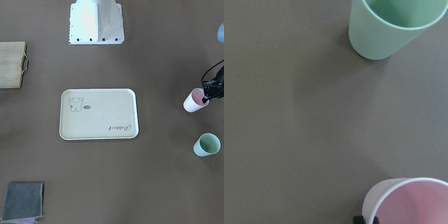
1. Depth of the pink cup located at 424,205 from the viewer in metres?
0.198 metres.
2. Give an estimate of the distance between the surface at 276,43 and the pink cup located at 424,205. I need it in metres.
0.215 metres.
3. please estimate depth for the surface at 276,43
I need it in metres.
0.227 metres.
